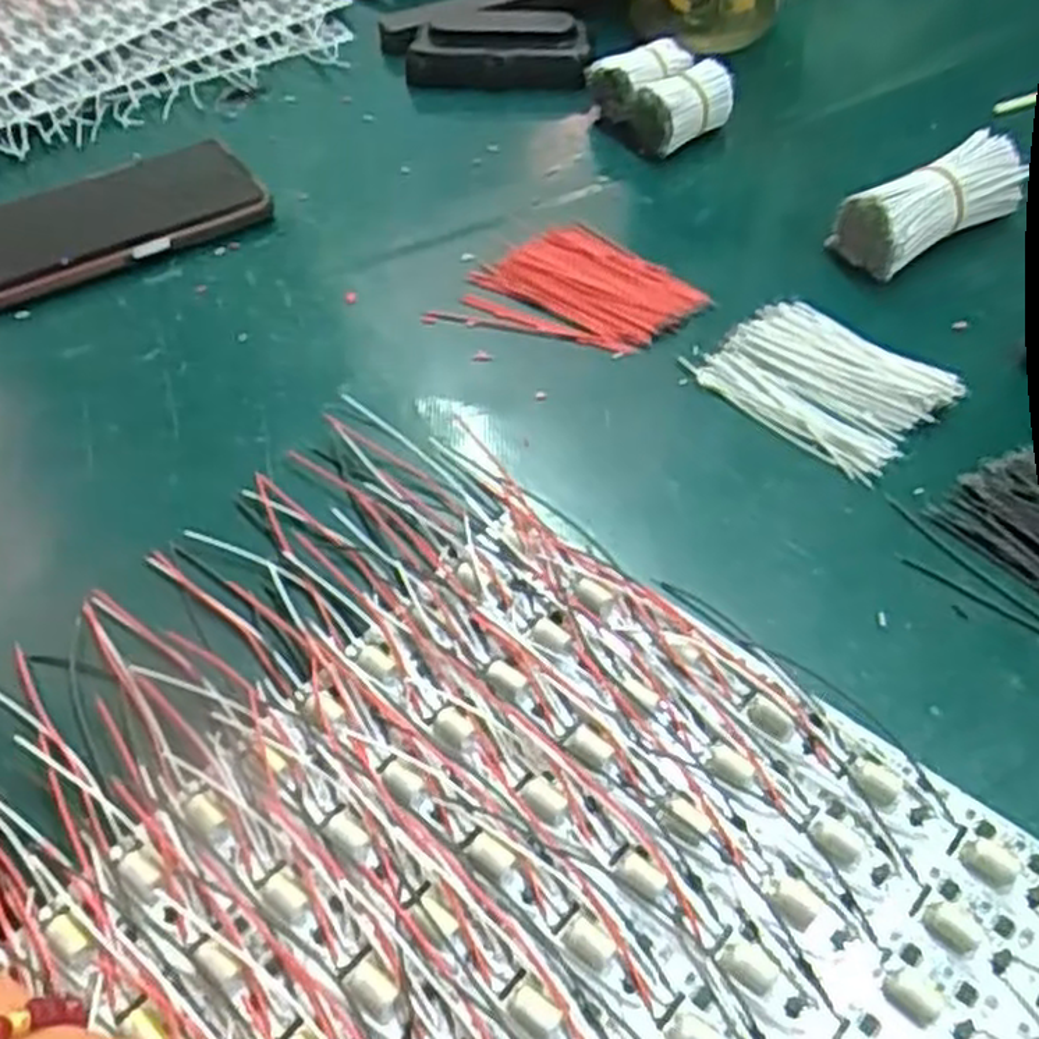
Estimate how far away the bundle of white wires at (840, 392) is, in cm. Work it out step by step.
Endpoints: (678, 359), (878, 477)
Actual size ≈ 9.4 cm
Apparent size = √((878 − 678)² + (477 − 359)²) = 232 px
Focal length ≈ 1000 px
Depth = focal length × actual size ÷ apparent size = 1000 × 9.4 ÷ 232 = 40.5 cm
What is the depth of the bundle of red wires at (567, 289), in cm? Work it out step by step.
Endpoints: (423, 318), (710, 302)
Actual size ≈ 12.9 cm
Apparent size = √((710 − 423)² + (318 − 302)²) = 287 px
Depth = focal length × actual size ÷ apparent size = 1000 × 12.9 ÷ 287 = 44.9 cm
